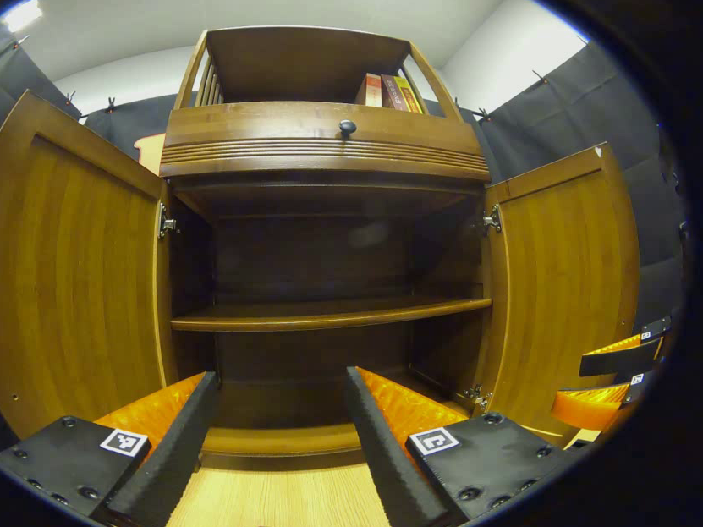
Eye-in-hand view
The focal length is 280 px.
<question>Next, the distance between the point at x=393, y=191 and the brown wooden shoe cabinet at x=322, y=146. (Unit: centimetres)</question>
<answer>14.8cm</answer>
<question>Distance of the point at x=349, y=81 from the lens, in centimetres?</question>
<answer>74.5cm</answer>
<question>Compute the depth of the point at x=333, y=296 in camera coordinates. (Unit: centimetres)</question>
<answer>72.7cm</answer>
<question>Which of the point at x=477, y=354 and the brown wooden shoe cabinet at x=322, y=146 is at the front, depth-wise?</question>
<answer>the brown wooden shoe cabinet at x=322, y=146</answer>
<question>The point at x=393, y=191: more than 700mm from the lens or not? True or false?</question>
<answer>false</answer>
